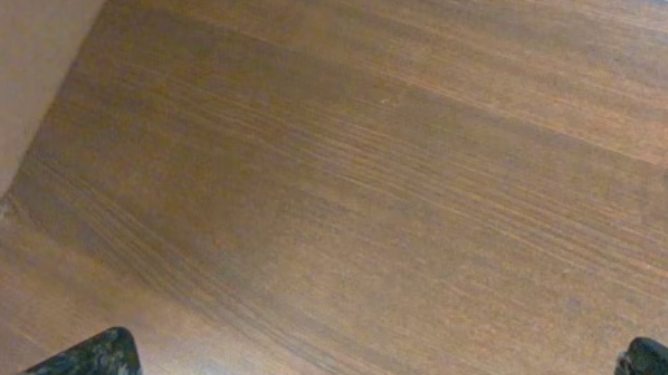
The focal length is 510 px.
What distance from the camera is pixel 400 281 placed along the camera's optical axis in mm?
439

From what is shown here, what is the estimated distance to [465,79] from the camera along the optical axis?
0.46 metres

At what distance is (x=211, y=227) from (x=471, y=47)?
30.7 centimetres

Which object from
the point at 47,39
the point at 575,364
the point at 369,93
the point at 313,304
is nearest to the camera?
the point at 575,364

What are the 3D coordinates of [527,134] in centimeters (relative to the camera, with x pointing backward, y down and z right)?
(-43.2, -4.8, 17.3)

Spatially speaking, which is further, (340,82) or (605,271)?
(340,82)

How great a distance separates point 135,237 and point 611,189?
456mm

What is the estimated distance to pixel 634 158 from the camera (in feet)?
1.31

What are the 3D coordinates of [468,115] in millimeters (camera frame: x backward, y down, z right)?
(-453, -67, 125)

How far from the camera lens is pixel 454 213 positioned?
437mm

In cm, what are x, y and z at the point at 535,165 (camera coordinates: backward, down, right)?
(-42.4, -2.0, 17.7)

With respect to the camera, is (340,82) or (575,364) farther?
(340,82)

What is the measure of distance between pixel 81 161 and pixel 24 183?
0.07 meters

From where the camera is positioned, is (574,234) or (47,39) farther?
(47,39)

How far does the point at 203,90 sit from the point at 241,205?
137mm

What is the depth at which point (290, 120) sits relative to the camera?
1.675 feet

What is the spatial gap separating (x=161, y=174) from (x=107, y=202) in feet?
0.22

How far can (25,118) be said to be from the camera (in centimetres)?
59.1

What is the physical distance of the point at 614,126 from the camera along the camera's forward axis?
1.343 ft

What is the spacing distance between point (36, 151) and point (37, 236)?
99 mm

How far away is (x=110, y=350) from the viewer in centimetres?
8.9

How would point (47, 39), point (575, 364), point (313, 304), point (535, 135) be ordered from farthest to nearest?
point (47, 39), point (313, 304), point (535, 135), point (575, 364)

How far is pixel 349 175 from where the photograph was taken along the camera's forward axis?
477 mm
